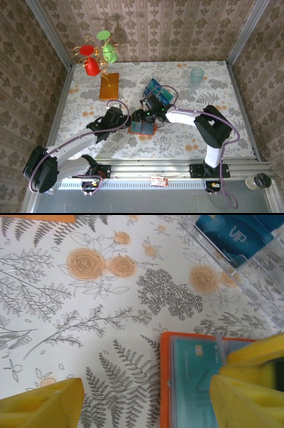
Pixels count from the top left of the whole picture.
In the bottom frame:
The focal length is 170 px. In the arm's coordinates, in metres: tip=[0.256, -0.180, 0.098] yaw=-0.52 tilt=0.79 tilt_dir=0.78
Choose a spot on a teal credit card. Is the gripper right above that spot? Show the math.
Teal credit card: pixel (195, 385)
Going straight down, the gripper lands at: (124, 380)
Error right in the picture ≈ 0.069 m
Error up in the picture ≈ -0.006 m
Picture right, in the arm's axes = (cos(yaw), sin(yaw)) = (cos(-0.52), sin(-0.52)) = (0.868, -0.497)
Picture up, in the arm's axes = (-sin(yaw), cos(yaw)) = (0.497, 0.868)
Move = error right · picture right + error up · picture up = 0.069 · (0.868, -0.497) + (-0.006) · (0.497, 0.868) = (0.057, -0.040) m
Goal = tip + move = (0.256, -0.180) + (0.057, -0.040) = (0.313, -0.220) m
Distance to move = √(0.057² + (-0.040)²) = 0.070 m
Lined up (within 0.02 m)? 0.070 ≥ 0.02, so no
